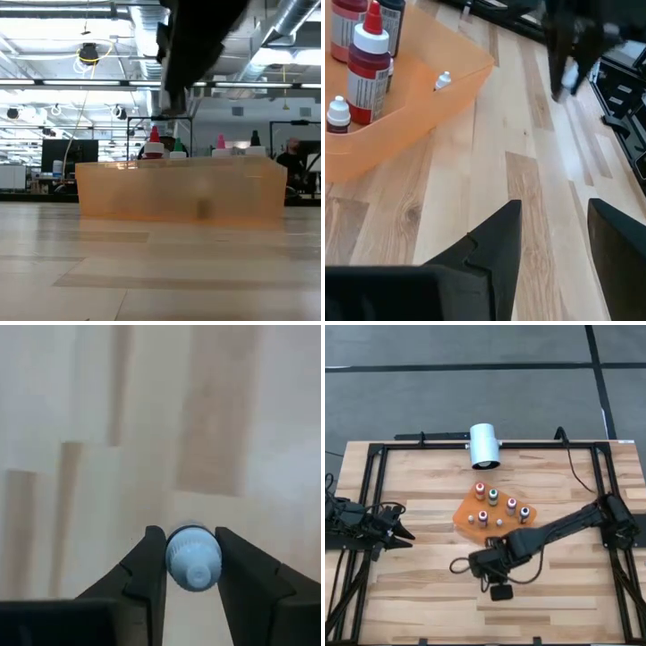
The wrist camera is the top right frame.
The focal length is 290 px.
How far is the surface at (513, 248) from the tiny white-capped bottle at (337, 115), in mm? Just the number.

247

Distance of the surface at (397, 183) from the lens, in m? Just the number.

0.294

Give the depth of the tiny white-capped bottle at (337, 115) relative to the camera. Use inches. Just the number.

11.0

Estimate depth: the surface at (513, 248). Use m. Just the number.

0.084

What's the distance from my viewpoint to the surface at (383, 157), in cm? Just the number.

30.2

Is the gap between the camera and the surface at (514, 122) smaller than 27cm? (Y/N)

N

